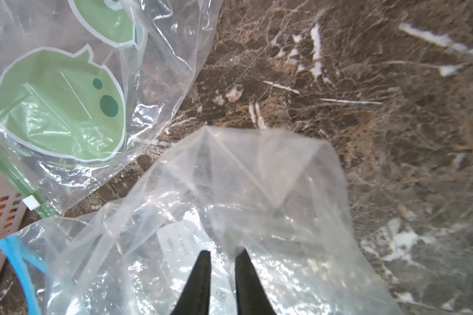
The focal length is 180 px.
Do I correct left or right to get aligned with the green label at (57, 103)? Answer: left
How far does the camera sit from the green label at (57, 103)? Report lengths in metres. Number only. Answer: 0.144
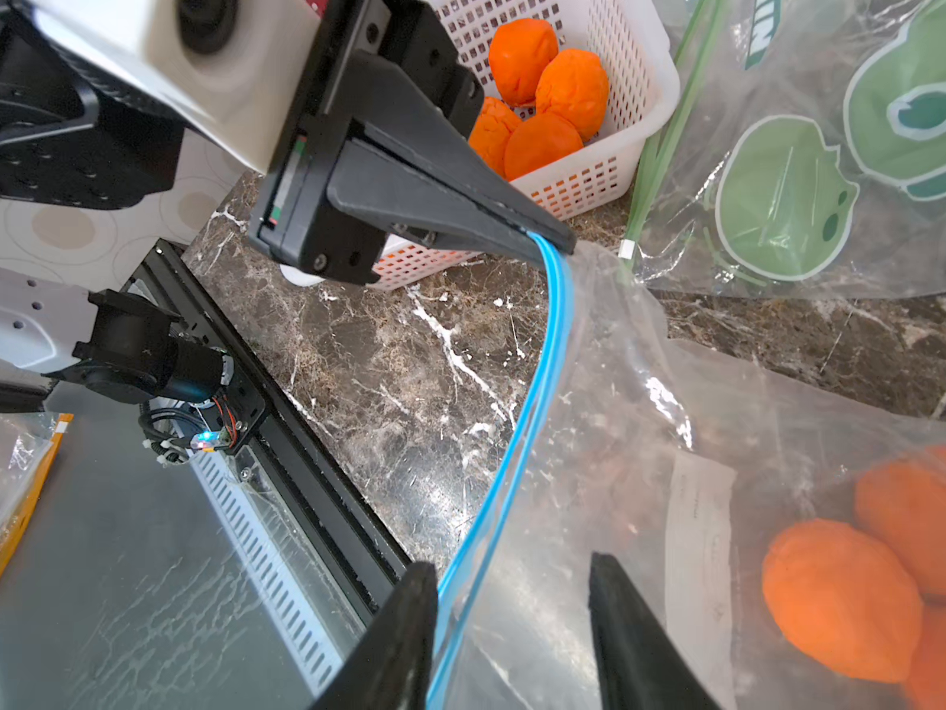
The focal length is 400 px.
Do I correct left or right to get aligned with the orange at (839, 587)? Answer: right
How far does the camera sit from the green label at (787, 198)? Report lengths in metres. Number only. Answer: 0.282
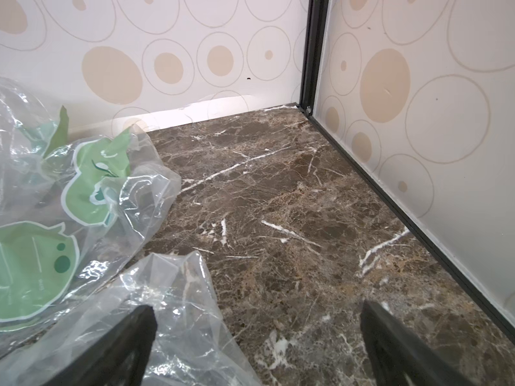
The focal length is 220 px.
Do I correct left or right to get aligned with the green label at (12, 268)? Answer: left
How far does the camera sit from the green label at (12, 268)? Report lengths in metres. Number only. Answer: 0.214
